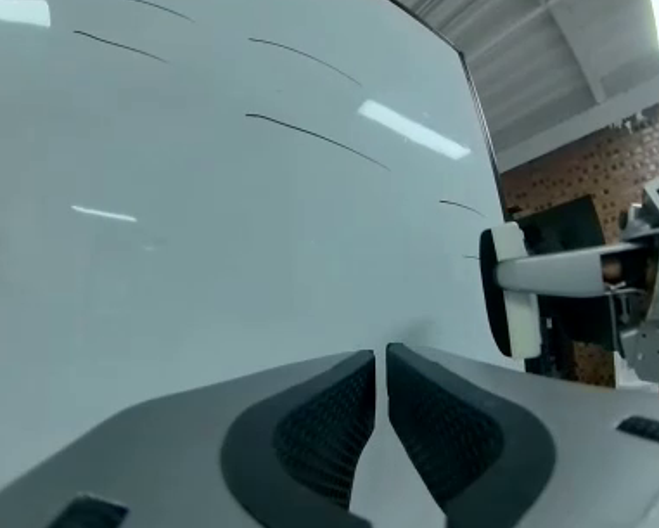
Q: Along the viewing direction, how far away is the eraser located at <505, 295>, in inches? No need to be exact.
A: 7in
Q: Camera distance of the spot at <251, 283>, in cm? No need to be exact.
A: 17cm
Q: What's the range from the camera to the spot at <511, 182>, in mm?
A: 2024mm
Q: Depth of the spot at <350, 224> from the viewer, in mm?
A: 209mm
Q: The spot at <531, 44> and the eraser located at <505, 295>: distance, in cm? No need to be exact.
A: 209cm
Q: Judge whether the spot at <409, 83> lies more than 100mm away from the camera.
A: yes
